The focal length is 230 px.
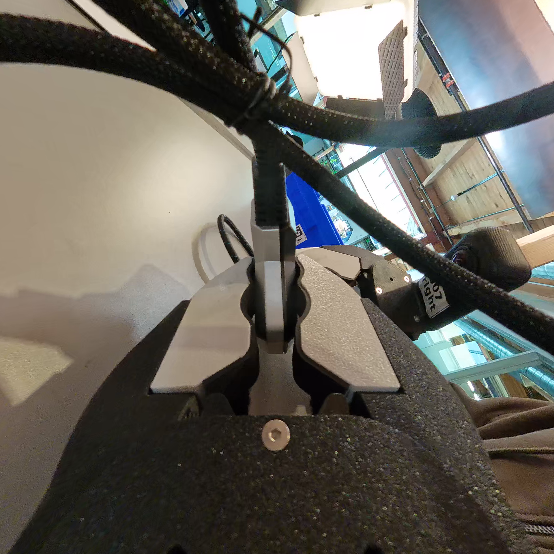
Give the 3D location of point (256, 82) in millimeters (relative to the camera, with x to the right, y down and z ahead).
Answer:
(-5, -48, 58)

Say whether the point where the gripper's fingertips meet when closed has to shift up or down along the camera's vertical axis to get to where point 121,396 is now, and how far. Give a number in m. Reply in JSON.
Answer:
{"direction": "down", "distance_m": 0.041}

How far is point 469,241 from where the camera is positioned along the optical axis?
0.534ft

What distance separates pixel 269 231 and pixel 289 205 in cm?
1.6

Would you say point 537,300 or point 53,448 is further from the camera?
point 537,300

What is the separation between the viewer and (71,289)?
0.115 metres

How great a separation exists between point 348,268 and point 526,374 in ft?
14.691

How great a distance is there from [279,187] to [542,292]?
491.6 centimetres

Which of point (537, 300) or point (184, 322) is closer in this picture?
point (184, 322)

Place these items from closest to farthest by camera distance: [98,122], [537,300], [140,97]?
[98,122] < [140,97] < [537,300]

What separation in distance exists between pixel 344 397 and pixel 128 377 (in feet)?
0.194

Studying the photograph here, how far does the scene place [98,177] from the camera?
0.157 metres

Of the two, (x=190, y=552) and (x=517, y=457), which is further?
(x=517, y=457)

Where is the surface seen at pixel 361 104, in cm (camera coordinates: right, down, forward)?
(23.1, -47.4, 63.7)

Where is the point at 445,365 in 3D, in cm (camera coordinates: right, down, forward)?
(284.3, 148.9, 392.5)

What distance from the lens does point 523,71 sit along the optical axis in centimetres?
157.4

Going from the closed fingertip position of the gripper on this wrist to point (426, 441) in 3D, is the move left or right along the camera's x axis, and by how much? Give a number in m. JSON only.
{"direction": "right", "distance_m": 0.034}

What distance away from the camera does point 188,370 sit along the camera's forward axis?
0.067 m

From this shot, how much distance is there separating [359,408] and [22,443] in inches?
4.52

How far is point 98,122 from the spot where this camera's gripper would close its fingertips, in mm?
180

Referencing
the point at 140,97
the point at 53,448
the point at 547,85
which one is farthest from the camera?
the point at 140,97

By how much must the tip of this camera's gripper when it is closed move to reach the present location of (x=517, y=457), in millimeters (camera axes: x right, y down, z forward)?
(279, 219, 125)

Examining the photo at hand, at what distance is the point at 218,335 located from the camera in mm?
78

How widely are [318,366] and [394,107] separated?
0.691m

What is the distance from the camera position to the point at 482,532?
3.8cm

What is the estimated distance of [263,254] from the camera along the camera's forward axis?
97 mm

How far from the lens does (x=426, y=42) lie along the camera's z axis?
9.158 feet
